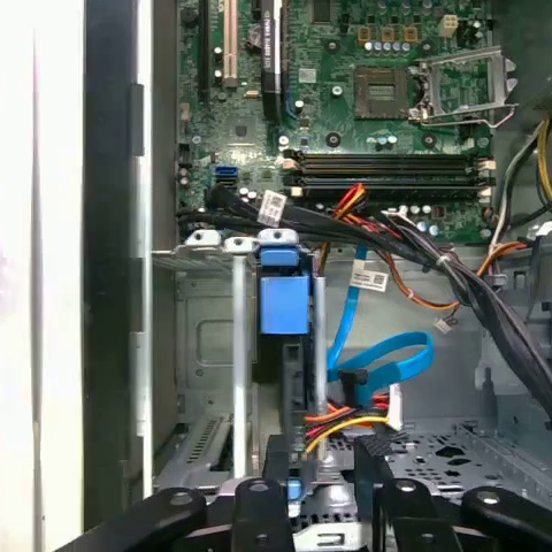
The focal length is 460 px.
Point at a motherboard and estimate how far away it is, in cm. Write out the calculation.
Location: (309, 98)
Edges: (178, 116), (489, 122)
Apparent size = √((489 − 178)² + (122 − 116)²) = 311 px
Real size ≈ 23.4 cm
Depth = focal length × real size / apparent size = 460 × 23.4 / 311 = 34.6 cm
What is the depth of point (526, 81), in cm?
32.0
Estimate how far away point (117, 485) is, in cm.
18.7
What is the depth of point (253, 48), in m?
0.353
